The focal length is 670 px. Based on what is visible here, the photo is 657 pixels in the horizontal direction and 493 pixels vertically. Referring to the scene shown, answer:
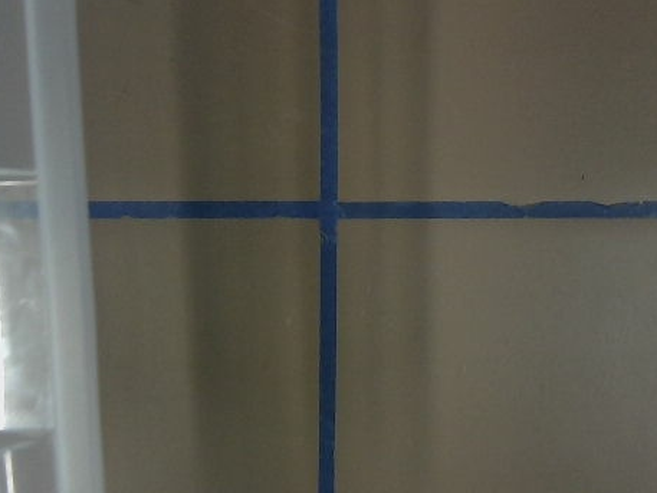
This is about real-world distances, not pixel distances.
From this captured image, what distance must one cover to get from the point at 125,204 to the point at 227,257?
64 millimetres

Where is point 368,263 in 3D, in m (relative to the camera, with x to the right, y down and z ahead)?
(0.024, 0.010, 0.390)

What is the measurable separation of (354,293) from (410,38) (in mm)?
148

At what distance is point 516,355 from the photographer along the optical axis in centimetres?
40.1

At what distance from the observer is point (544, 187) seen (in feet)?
1.280

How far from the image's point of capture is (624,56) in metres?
0.384

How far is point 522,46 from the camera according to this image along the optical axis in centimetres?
38.1

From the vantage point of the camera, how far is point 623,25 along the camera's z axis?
15.05 inches

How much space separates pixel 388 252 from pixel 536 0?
0.163 meters

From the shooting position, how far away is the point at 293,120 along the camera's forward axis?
379mm

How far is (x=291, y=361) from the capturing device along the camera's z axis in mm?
395

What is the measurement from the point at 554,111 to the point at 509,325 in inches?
5.00

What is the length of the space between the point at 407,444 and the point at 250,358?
0.359 ft

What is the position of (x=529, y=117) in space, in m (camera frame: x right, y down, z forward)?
(0.115, -0.074, 0.385)

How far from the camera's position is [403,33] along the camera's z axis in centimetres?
37.7

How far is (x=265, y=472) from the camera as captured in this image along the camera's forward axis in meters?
0.402

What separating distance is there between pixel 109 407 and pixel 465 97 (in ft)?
0.900

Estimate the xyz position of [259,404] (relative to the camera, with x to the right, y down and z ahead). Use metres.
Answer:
(-0.041, 0.095, 0.397)
